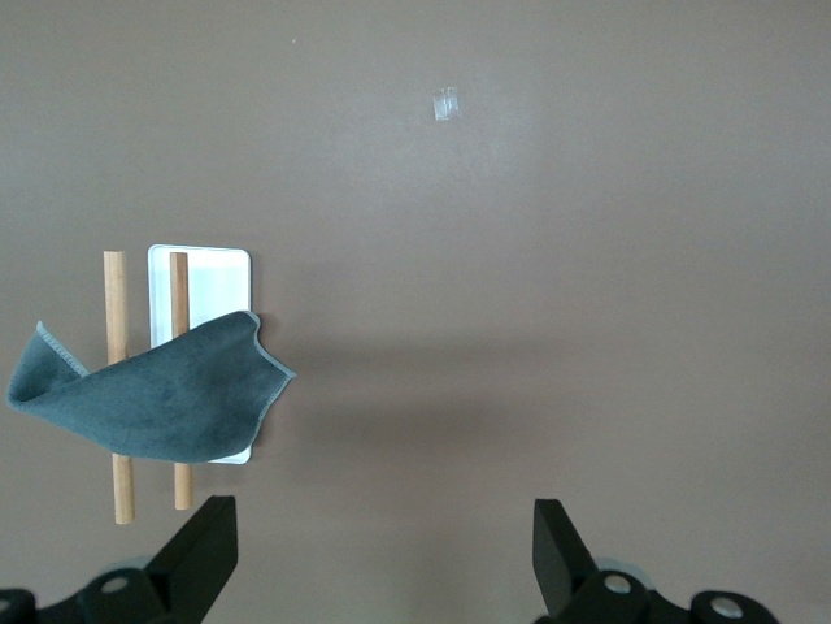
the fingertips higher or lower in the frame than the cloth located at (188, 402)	lower
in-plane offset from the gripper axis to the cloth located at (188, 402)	left by 195mm; down by 37mm
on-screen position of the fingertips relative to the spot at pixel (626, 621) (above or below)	above
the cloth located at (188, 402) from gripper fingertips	341mm
